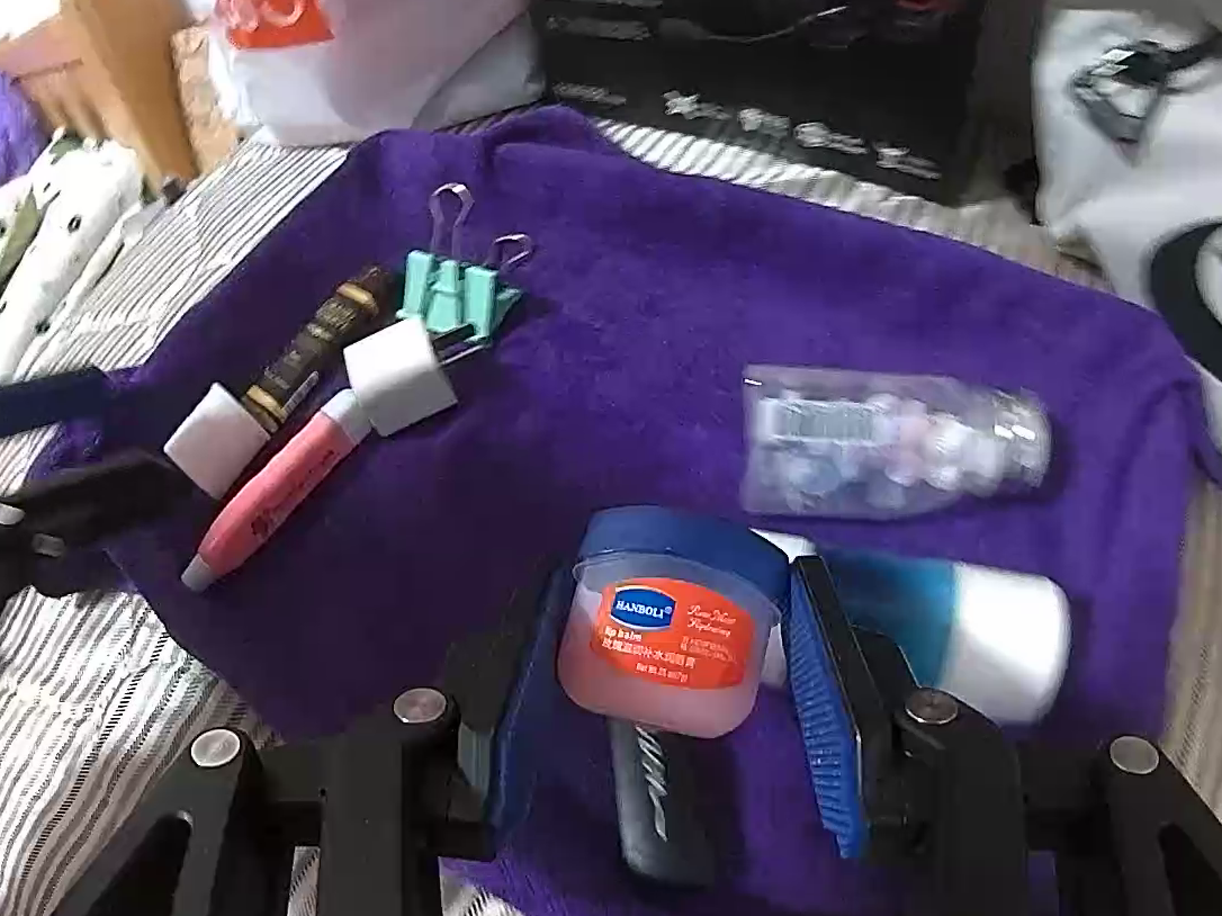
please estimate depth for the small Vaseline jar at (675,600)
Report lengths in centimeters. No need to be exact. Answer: It's roughly 10 cm from the lens.
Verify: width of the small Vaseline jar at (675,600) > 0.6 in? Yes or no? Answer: Yes.
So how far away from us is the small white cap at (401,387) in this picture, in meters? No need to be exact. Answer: Maybe 0.20 m.
